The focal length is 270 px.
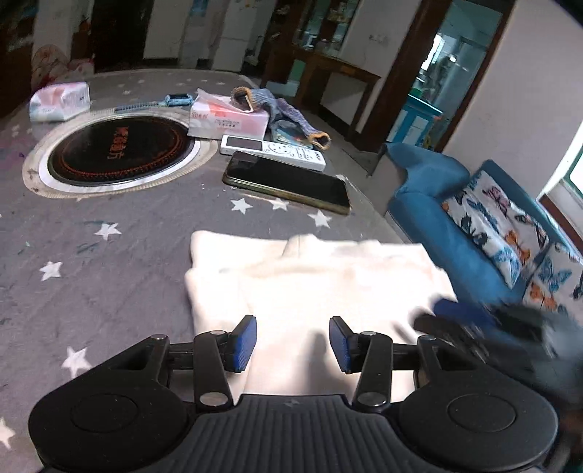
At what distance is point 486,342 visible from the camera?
134mm

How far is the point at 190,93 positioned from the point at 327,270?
0.563m

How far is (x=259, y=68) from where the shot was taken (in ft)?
11.606

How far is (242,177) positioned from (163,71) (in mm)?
726

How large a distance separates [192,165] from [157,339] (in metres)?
0.285

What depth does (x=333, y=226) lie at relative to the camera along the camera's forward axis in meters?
0.313

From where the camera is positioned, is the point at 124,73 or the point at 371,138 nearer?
the point at 124,73

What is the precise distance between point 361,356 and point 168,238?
0.198 m

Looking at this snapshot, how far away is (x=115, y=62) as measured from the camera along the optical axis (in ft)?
8.754

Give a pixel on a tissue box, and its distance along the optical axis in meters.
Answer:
[228, 118], 0.351 meters

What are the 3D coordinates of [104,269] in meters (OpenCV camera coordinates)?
(-0.155, 0.011, 0.183)

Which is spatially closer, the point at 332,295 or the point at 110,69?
the point at 332,295

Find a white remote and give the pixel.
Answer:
(273,151)

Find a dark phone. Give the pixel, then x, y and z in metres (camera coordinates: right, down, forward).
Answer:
(288,184), at (-0.006, -0.089, 0.326)

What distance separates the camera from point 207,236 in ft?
0.718

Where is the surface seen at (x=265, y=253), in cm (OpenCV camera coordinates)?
(-2.3, -0.2, 22.8)

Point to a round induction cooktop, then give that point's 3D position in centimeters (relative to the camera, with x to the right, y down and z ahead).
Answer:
(117,149), at (-25.2, -15.3, 30.6)

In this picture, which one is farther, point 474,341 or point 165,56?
point 165,56

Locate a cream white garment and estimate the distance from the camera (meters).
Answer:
(313, 287), 0.215 meters

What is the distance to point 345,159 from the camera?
2.198 meters

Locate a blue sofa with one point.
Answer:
(446, 242)

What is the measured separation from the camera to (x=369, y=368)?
0.249ft

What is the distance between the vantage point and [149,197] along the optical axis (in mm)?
257
